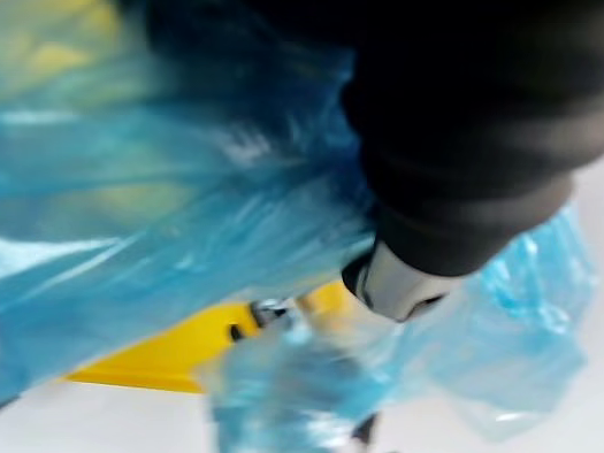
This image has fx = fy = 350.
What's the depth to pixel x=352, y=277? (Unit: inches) Roughly 4.2 inches from the viewpoint.
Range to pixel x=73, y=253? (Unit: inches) Close to 3.5 inches.
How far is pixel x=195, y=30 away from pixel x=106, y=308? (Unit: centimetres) Approximately 7.6 centimetres.
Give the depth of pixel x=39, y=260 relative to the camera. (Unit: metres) Looks like 0.090 metres.
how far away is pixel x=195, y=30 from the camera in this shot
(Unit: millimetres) Around 84 millimetres.
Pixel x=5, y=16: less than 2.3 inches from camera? No
